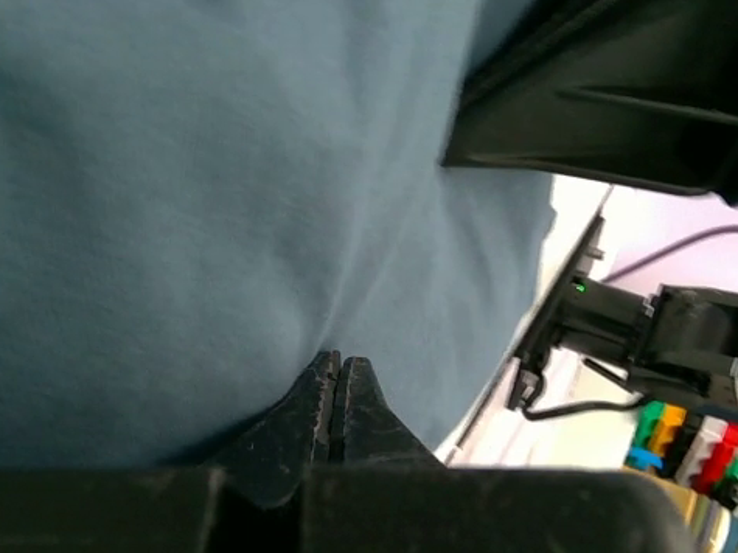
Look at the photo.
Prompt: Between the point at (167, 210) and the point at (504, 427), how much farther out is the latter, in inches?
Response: 16.1

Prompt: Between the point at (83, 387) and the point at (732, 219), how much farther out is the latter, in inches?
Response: 23.2

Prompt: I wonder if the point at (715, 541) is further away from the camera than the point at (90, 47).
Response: Yes

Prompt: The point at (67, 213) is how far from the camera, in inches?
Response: 2.9

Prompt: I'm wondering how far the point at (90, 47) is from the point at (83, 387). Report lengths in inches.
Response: 1.7

